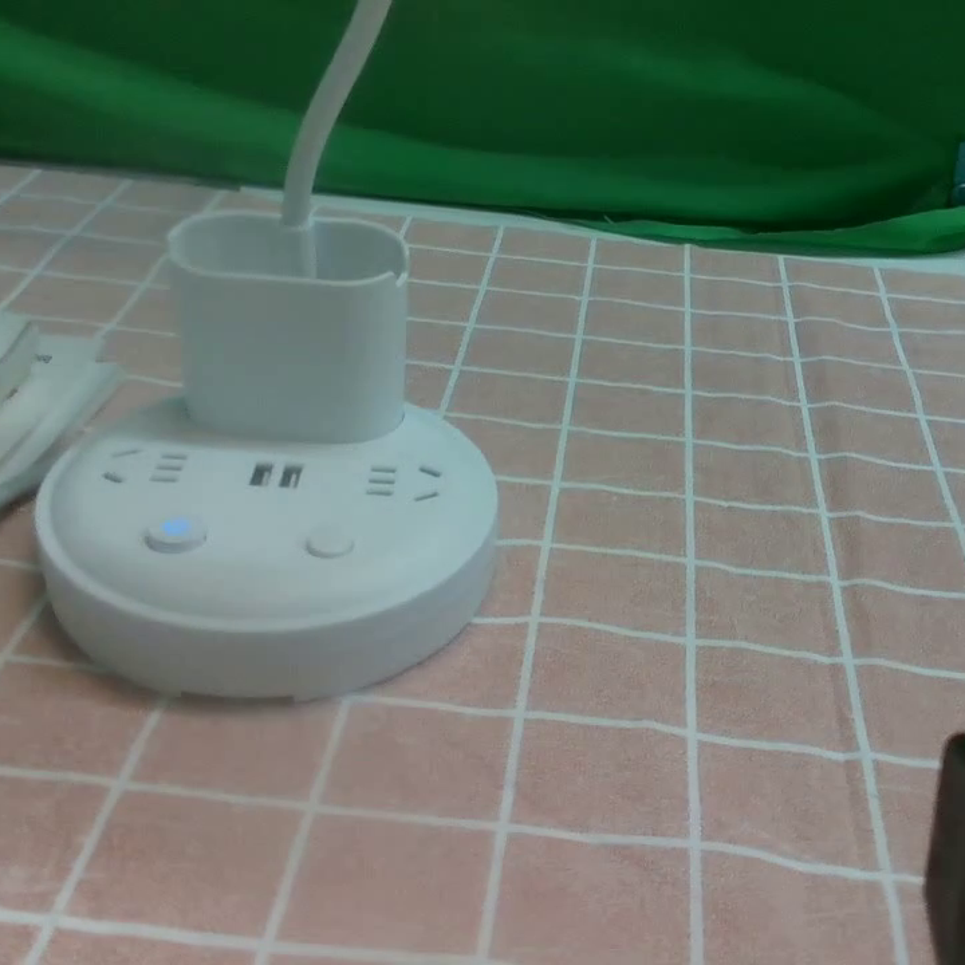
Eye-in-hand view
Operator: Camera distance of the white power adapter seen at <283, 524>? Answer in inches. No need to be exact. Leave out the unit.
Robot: 14
